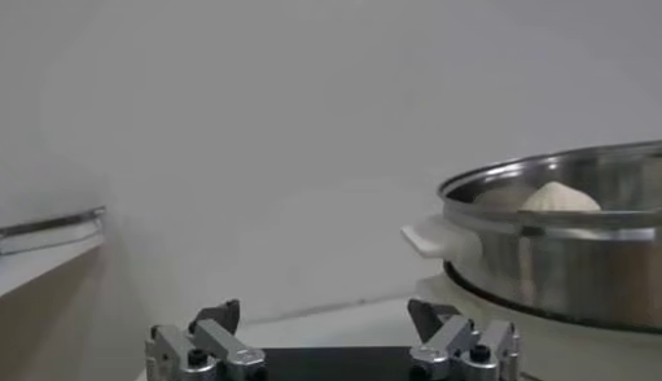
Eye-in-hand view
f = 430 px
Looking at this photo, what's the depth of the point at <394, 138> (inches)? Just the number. 26.6
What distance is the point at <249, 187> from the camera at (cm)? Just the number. 67.8
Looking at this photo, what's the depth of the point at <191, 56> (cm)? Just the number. 64.8
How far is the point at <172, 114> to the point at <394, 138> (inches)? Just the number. 13.7
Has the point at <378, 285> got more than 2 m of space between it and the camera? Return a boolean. False
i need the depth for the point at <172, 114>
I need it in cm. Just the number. 65.8
